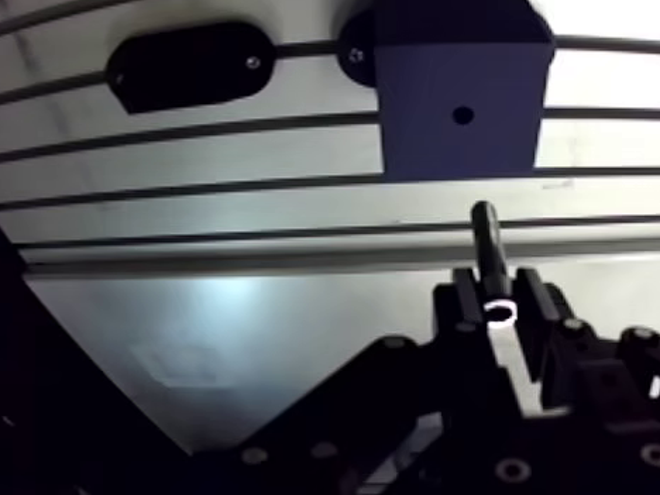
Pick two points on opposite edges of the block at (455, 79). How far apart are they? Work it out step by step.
Physical size ≈ 7.4 cm
Edge pixels: (374, 82), (547, 76)
Apparent size = √((547 − 374)² + (82 − 76)²) = 173 px
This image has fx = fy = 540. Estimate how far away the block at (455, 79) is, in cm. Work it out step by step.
Depth = focal length × physical size ÷ apparent size = 540 × 7.4 ÷ 173 = 23.1 cm
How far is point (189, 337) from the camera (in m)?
0.482
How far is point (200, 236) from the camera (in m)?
0.400
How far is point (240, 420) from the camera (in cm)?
62.9
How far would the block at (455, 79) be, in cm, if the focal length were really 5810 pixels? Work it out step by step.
Depth = focal length × physical size ÷ apparent size = 5810 × 7.4 ÷ 173 = 248.5 cm
